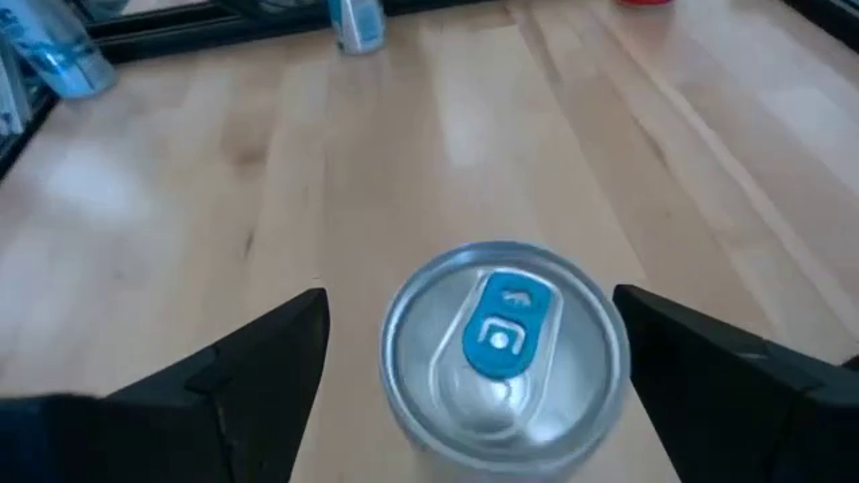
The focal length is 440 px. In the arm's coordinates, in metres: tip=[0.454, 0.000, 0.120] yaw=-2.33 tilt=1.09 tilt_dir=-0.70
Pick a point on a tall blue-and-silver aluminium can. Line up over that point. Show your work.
Tall blue-and-silver aluminium can: pixel (505, 346)
Going straight down, the gripper lands at: (470, 316)
Gap right in the image: about 0.007 m
Gap up in the image: about -0.016 m
Image right, in the arm's axes = (cos(yaw), sin(yaw)) = (cos(-2.33), sin(-2.33)) = (-0.688, -0.725)
Image up, in the arm's axes = (-sin(yaw), cos(yaw)) = (0.725, -0.688)
Move = gap right * image right + gap up * image up = 0.007 * (-0.688, -0.725) + (-0.016) * (0.725, -0.688) = (-0.016, 0.006) m
Goal = tip + move = (0.454, 0.000) + (-0.016, 0.006) = (0.438, 0.006) m
Length of the move = sqrt((-0.016)^2 + 0.006^2) = 0.017 m
Lined up before the move (within 0.02 m)? 0.017 < 0.02, so yes
